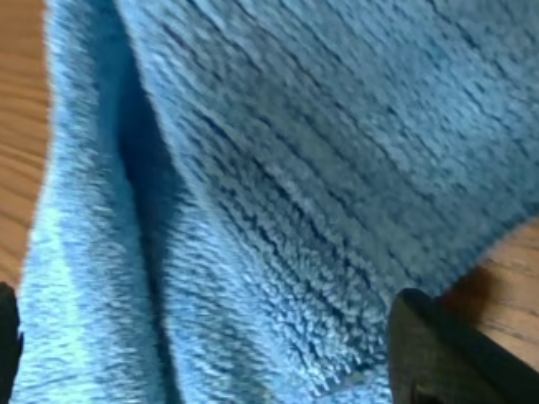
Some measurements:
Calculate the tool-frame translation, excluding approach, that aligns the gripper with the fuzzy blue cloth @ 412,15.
right by 4.3 centimeters, up by 4.7 centimeters

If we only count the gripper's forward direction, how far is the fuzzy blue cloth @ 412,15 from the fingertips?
approximately 3.7 centimeters

